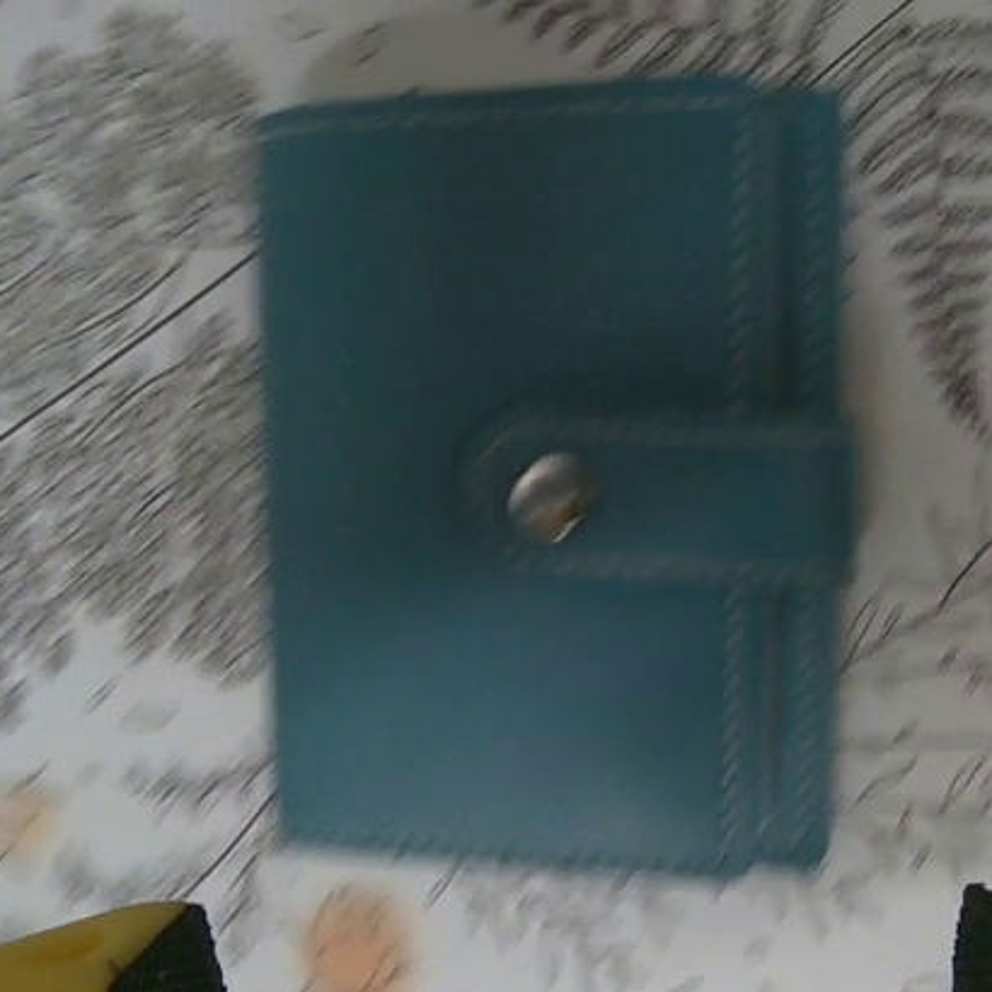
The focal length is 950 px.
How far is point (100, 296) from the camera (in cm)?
15.3
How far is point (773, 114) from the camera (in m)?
0.124
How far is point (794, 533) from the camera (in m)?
0.118
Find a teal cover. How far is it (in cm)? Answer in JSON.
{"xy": [511, 277], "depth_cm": 12.7}
